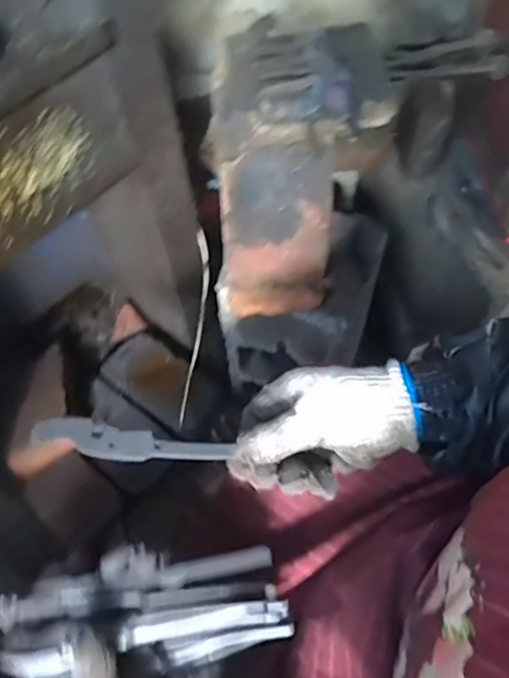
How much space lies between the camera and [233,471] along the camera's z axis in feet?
1.209

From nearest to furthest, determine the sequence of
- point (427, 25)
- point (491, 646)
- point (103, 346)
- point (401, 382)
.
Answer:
point (491, 646) → point (401, 382) → point (103, 346) → point (427, 25)

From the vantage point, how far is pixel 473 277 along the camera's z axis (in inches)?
26.38

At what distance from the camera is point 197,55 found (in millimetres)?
1247

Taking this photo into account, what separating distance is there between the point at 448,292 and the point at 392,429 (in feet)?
1.410

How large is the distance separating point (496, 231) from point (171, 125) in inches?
17.41

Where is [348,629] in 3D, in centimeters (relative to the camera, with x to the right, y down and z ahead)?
(6.6, 20.5, 36.9)

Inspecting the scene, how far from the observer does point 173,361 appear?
0.985 metres

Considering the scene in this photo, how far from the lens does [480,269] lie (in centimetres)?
66.7

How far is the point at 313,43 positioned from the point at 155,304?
0.562 m

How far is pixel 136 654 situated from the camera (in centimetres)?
34.9

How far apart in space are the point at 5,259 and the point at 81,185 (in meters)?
0.119

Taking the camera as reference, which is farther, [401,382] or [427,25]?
[427,25]

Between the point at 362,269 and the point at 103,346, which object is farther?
the point at 103,346

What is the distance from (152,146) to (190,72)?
0.749 m

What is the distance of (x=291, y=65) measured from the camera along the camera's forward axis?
60.7cm

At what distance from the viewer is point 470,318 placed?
2.309ft

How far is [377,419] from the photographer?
35.6 centimetres

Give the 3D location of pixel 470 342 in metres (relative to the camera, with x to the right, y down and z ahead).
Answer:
(0.144, 0.003, 0.349)

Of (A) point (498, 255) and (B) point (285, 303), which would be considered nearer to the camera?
(B) point (285, 303)

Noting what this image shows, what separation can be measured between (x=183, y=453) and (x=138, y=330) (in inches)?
27.88

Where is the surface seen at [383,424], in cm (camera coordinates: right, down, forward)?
(8.8, 5.9, 35.7)

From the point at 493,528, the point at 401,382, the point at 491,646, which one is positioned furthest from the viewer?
the point at 401,382
